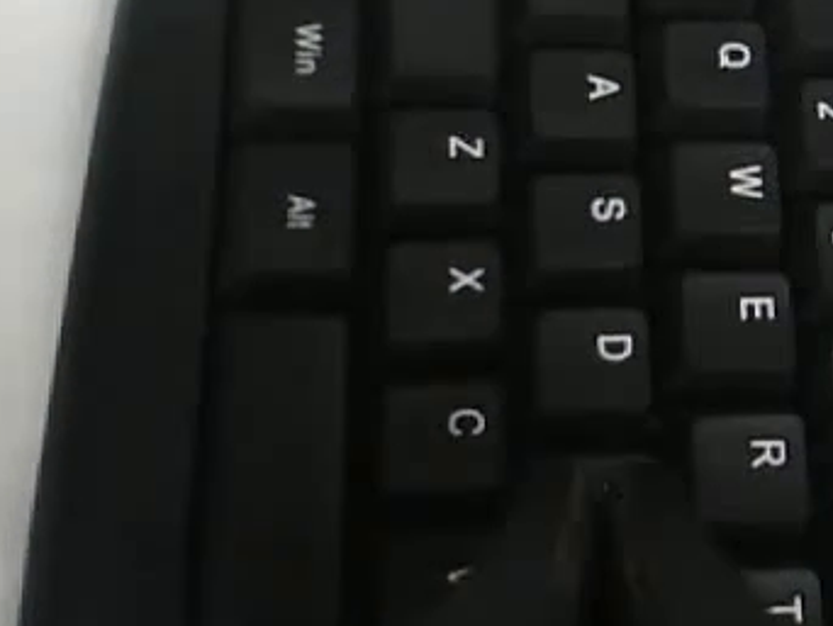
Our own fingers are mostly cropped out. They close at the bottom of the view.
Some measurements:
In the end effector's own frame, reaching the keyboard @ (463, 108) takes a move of 0.7 in to the left, 1.5 in up and 2.4 in forward.
